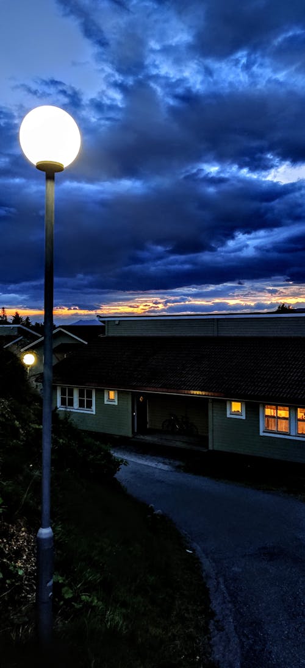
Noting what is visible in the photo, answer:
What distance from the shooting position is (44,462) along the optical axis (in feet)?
12.0

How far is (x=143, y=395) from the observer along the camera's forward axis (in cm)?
2150

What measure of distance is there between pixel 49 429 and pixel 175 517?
7.97 m

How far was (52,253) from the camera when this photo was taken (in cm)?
383

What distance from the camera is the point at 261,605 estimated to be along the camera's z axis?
664cm

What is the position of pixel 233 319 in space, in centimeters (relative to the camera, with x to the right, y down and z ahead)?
(447, -79, 2188)

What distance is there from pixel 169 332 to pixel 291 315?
725 centimetres

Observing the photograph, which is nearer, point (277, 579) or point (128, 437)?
point (277, 579)

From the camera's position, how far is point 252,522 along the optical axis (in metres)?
10.2

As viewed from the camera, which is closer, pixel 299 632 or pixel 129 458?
pixel 299 632

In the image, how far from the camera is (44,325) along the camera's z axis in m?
3.59

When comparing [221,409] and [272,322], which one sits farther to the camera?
[272,322]

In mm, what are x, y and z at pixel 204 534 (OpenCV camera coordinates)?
(1239, 4817, 9500)

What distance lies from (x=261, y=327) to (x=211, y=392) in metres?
6.09

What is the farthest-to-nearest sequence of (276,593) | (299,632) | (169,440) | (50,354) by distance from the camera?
(169,440), (276,593), (299,632), (50,354)

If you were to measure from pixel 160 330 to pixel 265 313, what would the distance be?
20.8 feet

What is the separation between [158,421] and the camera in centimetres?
2181

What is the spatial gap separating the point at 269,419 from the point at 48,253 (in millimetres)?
13959

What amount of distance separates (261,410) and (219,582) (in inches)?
357

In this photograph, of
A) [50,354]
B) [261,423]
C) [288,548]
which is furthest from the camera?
[261,423]

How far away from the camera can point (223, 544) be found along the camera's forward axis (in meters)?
8.95

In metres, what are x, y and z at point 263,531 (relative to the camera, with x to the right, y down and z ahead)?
(2.71, 4.82, 9.62)

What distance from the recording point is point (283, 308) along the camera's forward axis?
48438 mm
